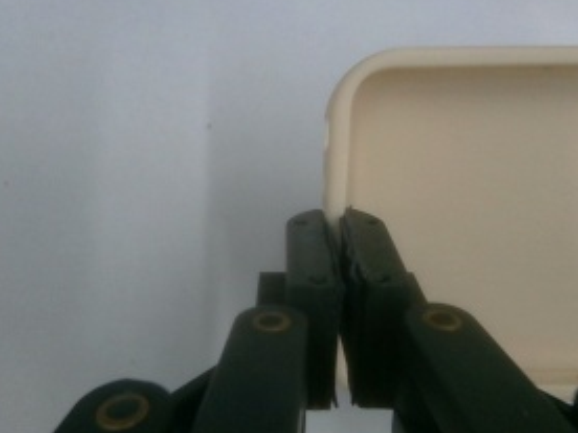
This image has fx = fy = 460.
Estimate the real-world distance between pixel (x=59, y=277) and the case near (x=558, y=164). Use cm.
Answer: 13.9 centimeters
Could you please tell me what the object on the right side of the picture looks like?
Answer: A shallow cream tray or case
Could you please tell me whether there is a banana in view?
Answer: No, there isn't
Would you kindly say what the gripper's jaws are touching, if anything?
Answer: The rim of a cream tray-like object
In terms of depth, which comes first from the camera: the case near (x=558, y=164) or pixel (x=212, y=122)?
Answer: the case near (x=558, y=164)
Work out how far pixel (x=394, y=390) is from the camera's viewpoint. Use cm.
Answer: 7.3 centimeters
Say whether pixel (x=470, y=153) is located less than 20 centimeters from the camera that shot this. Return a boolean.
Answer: true
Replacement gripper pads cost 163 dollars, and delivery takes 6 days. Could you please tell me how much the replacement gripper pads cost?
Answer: The replacement gripper pads cost 163 dollars.
